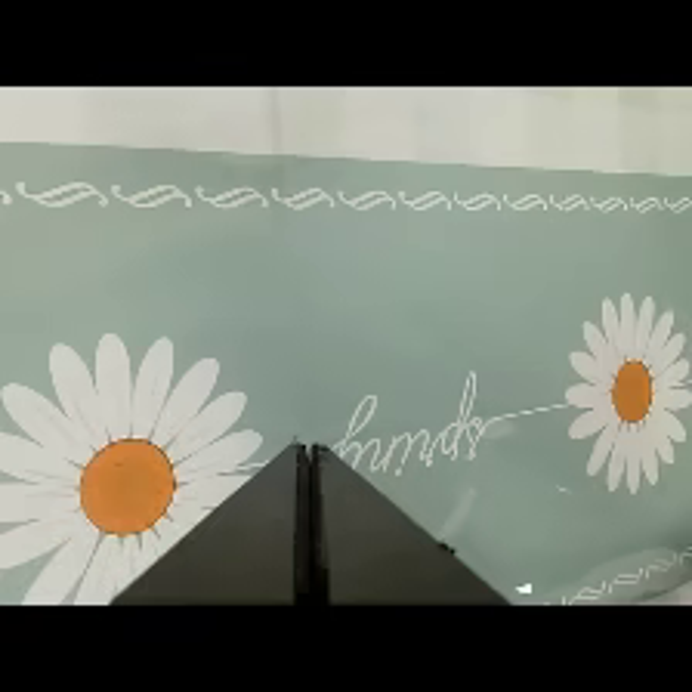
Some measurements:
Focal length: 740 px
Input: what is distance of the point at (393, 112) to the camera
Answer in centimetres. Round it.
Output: Close to 36 cm.
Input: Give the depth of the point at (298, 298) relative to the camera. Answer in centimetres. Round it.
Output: Looks like 33 cm.
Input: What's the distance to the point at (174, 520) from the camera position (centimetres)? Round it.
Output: The camera is 30 cm from the point at (174, 520).
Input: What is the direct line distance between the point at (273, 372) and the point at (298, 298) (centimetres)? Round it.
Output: Roughly 4 cm in a straight line.
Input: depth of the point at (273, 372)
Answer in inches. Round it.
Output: Estimated at 13 in.
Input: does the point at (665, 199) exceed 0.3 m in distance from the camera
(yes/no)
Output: yes
